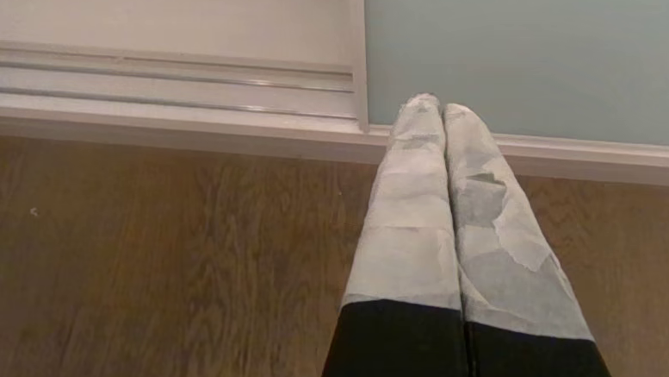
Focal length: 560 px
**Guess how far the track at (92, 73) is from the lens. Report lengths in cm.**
78.6 cm.

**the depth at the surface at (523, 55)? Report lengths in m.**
0.542 m.

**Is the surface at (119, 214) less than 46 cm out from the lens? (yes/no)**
No.

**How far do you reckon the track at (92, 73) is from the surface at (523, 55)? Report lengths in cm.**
57.6 cm.

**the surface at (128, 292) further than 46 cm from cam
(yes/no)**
Yes.

